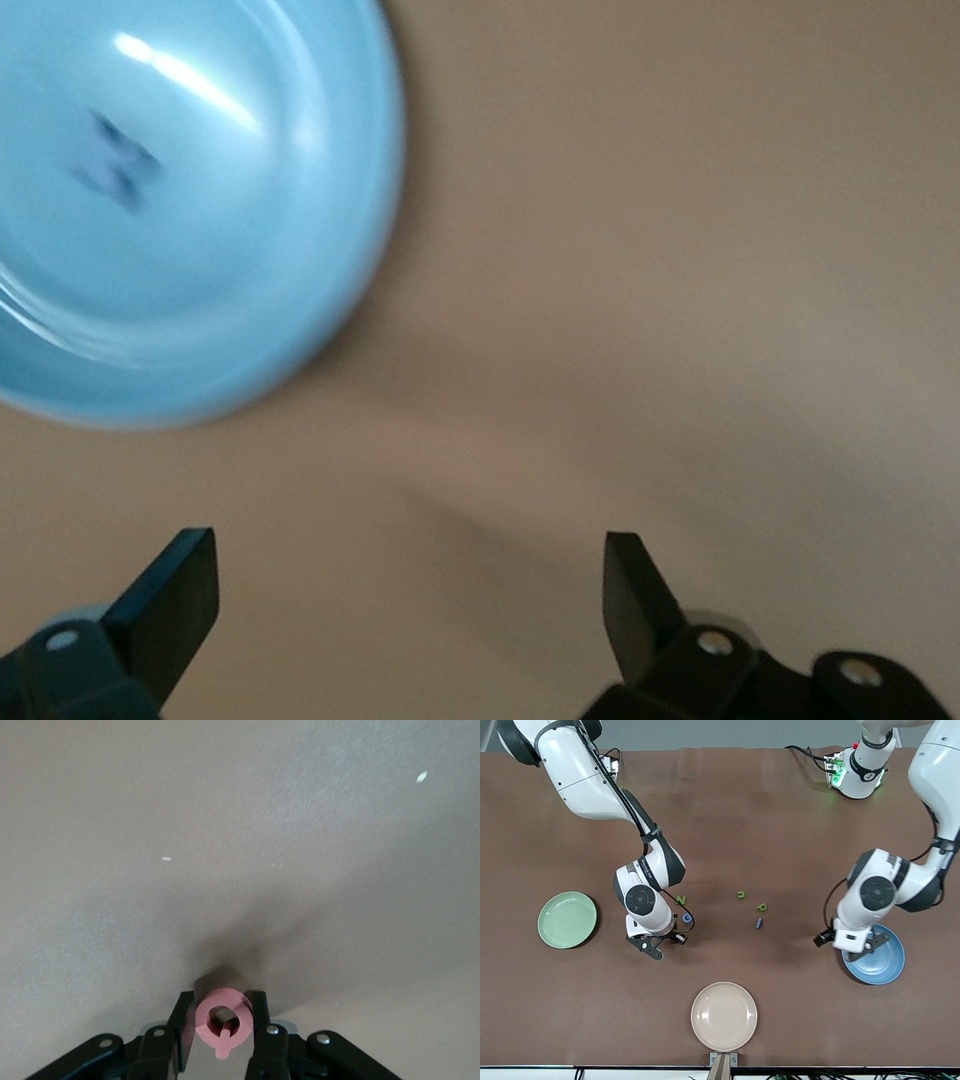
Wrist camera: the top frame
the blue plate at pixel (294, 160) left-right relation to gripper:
Left
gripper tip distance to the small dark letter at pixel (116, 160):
17.3 cm
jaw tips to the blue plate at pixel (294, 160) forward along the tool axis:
7.2 cm
